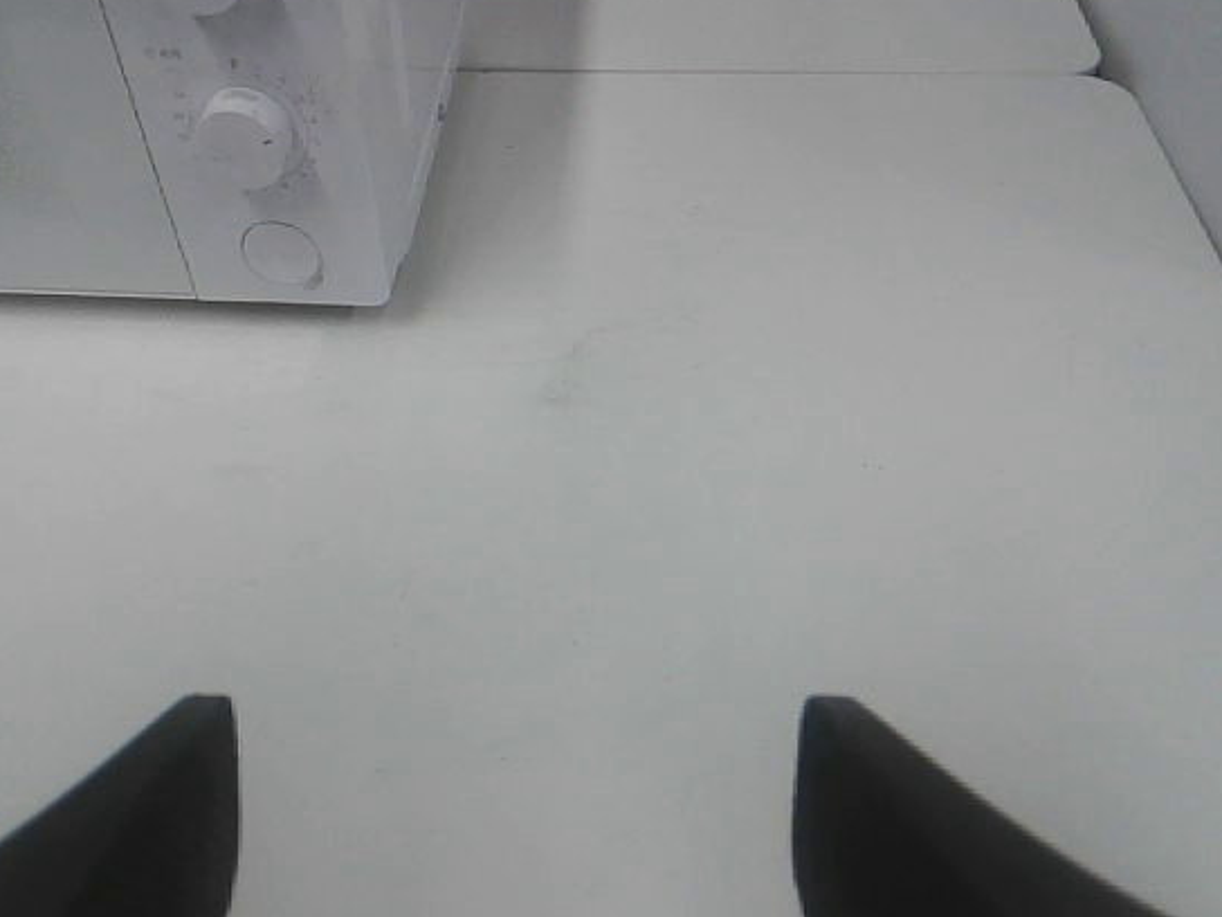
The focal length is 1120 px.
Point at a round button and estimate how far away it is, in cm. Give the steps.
Position in the image: (281, 255)
Edges: (243, 253), (320, 253)
Apparent span = 320 - 243 = 77 px
Physical span ~ 3.5 cm
Distance from the camera = focal length * physical span / apparent span = 1120 * 3.5 / 77 = 50.9 cm
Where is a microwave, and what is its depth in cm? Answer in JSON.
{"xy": [221, 142], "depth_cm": 44.9}
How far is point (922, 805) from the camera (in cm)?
9.4
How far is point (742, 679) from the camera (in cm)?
39.9
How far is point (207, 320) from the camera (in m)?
0.550
